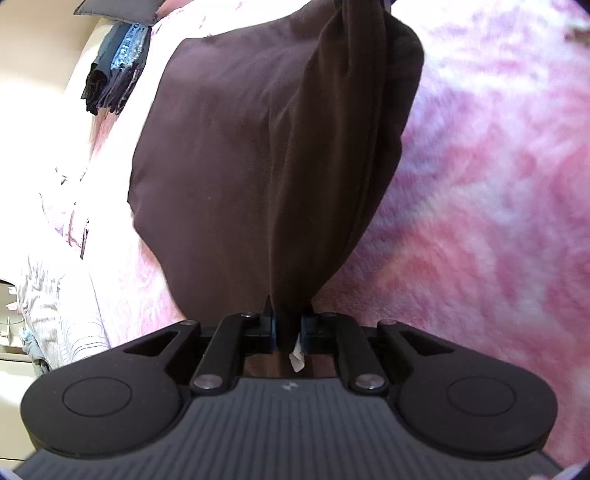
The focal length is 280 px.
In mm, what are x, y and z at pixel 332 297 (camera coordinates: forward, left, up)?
(171, -25, -35)

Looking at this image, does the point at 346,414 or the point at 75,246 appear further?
the point at 75,246

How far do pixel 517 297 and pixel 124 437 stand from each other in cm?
16.1

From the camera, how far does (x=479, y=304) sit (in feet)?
0.377

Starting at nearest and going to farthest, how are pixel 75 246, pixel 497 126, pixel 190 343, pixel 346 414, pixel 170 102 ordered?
pixel 346 414 → pixel 190 343 → pixel 497 126 → pixel 170 102 → pixel 75 246

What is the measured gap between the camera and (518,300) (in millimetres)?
100

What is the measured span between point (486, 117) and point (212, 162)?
0.799 ft

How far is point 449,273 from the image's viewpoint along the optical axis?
0.420 ft

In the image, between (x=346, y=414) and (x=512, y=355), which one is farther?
(x=512, y=355)

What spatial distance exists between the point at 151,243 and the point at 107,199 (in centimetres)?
41.4

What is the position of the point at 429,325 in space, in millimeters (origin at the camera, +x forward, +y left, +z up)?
(132, -75, -46)

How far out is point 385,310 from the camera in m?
0.149

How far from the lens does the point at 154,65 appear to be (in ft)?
1.811

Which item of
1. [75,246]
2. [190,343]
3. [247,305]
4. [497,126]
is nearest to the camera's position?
[190,343]

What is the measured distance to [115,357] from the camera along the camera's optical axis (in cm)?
6.3

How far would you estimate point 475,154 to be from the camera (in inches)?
4.77

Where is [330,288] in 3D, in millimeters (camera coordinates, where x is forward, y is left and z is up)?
(173, -24, -30)

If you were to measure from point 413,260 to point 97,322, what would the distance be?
2.300 feet

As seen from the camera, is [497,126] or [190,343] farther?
[497,126]

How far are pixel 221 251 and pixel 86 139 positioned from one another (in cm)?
126.4

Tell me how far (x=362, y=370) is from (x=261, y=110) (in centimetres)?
21.1

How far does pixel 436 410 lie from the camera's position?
47 mm

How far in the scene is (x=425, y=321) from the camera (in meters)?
0.134
